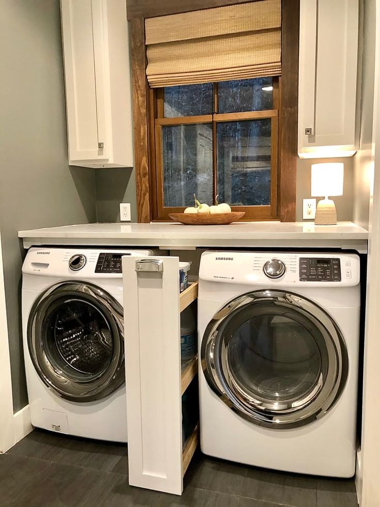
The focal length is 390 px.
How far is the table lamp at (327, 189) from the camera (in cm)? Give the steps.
Endpoints: (327, 163), (327, 225)
True size ≈ 31.6 cm
Apparent size = 225 - 163 = 62 px
Distance from the camera = focal length × true size / apparent size = 390 × 31.6 / 62 = 198.8 cm
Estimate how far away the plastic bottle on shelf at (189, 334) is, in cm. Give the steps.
Endpoints: (189, 306), (189, 361)
True size ≈ 26.1 cm
Apparent size = 361 - 306 = 55 px
Distance from the camera = focal length × true size / apparent size = 390 × 26.1 / 55 = 185.1 cm
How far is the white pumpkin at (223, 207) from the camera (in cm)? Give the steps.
Endpoints: (214, 209), (230, 208)
True size ≈ 9.4 cm
Apparent size = √((230 - 214)² + (209 - 208)²) = 16 px
Distance from the camera = focal length × true size / apparent size = 390 × 9.4 / 16 = 229.1 cm
